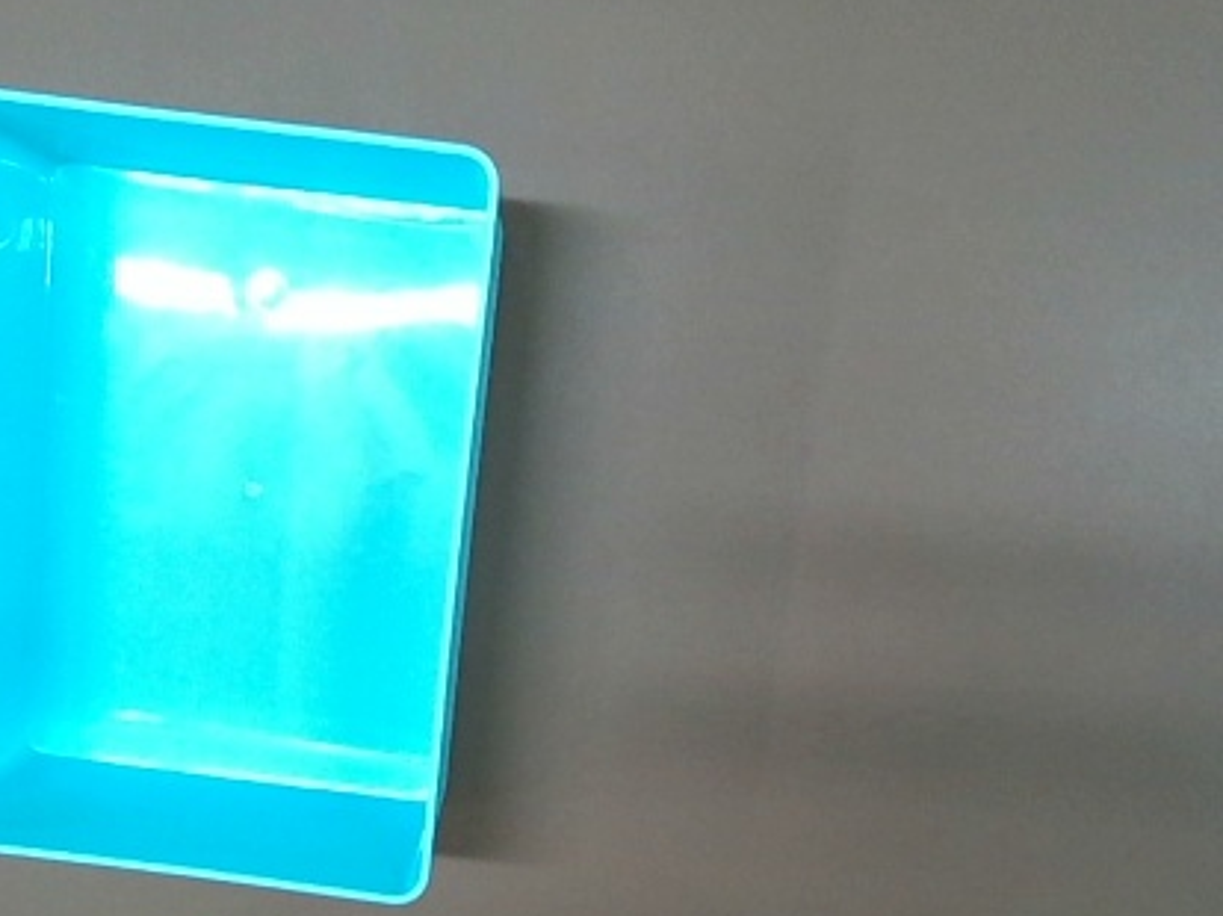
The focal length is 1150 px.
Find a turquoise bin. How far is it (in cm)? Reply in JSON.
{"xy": [193, 335], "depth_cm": 56.3}
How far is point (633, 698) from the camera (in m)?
0.590
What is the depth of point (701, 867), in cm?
60.5
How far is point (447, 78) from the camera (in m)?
0.540
